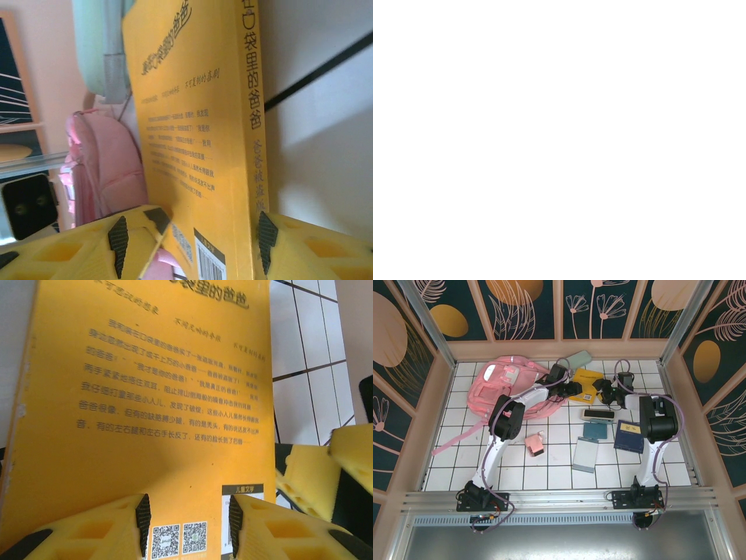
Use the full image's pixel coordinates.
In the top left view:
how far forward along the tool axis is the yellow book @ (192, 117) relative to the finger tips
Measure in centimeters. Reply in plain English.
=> Along where the gripper points, the separation between its tips and the yellow book @ (192, 117) is 5.2 cm.
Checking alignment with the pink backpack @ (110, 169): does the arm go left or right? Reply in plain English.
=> With respect to the fingers, the pink backpack @ (110, 169) is located on the left.
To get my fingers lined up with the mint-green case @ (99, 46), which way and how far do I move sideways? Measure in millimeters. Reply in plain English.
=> Lining my fingers up with the mint-green case @ (99, 46) takes a sideways move of 89 mm to the left.
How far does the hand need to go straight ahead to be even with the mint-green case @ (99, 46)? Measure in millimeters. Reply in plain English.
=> The gripper's remaining advance to be level with the mint-green case @ (99, 46) is 178 mm.
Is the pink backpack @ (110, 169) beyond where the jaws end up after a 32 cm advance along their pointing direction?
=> Nope
